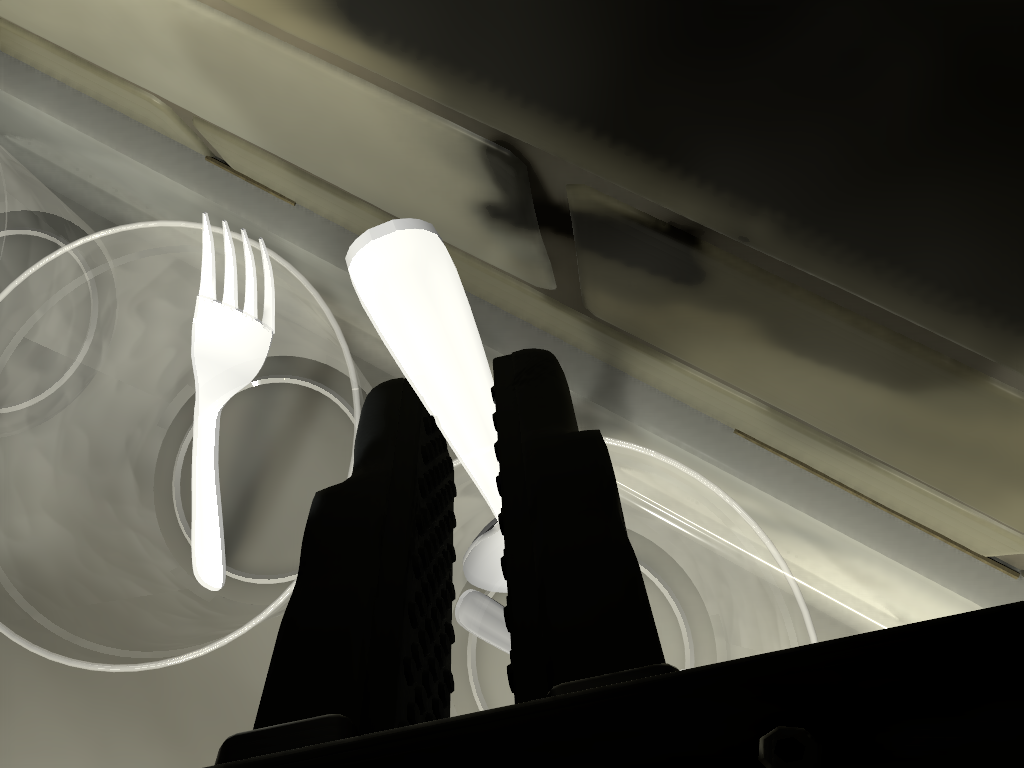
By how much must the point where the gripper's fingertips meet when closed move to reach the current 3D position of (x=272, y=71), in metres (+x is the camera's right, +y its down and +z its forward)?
(-0.034, -0.059, 0.003)

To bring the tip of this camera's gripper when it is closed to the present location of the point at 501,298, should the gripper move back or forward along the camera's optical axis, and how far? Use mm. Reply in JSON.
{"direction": "forward", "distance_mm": 70}

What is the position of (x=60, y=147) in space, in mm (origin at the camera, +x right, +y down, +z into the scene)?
(-154, -81, 311)

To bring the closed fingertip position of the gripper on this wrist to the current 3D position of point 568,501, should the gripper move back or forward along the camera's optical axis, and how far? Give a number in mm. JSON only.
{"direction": "back", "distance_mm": 46}

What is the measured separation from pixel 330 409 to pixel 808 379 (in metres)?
0.221

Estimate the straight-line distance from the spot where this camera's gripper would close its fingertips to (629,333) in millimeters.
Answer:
56

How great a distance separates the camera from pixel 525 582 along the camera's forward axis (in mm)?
97

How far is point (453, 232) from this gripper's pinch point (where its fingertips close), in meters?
0.052

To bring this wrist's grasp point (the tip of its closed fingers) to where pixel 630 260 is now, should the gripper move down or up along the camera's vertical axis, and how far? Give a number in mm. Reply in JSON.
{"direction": "up", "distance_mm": 25}

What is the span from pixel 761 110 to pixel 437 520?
0.071 m

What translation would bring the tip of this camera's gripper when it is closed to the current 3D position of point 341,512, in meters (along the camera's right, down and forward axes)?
(-0.015, 0.011, -0.037)

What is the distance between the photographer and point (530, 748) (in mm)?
61

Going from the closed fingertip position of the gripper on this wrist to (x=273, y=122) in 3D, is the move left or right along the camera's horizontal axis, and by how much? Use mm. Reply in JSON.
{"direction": "left", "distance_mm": 42}

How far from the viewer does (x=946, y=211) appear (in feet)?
0.288

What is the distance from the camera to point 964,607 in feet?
0.699

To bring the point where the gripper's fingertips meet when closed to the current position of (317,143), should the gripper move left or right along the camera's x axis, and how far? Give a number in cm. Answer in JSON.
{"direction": "left", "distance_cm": 3.2}

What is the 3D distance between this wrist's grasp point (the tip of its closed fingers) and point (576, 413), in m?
0.102

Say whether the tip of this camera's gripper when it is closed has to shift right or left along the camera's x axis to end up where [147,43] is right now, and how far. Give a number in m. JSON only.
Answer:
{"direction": "left", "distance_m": 0.065}

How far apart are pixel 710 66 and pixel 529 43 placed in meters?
0.023

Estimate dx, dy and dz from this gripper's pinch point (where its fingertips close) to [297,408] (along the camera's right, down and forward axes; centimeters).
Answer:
(-7.4, 0.4, 19.1)
